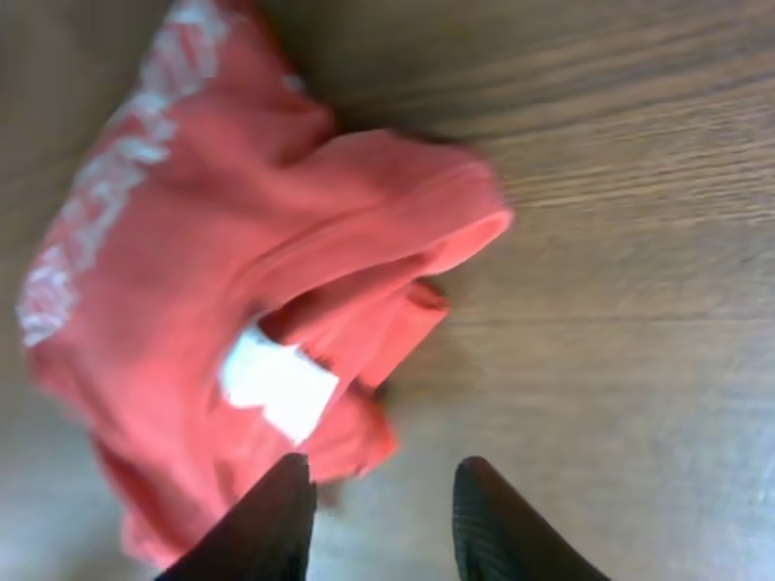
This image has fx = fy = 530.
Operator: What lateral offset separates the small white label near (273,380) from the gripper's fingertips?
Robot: 4.4 cm left
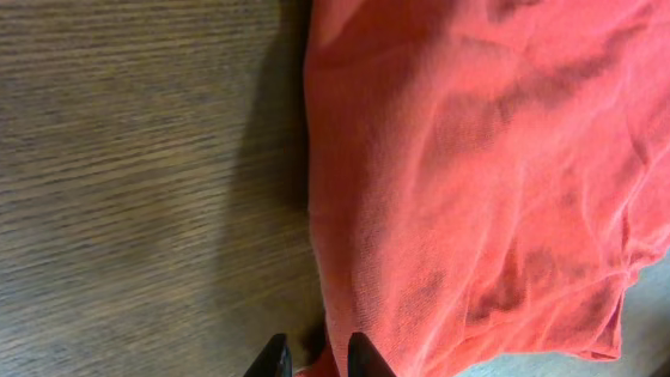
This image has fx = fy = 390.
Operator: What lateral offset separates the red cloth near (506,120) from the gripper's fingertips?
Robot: 6.8 cm right
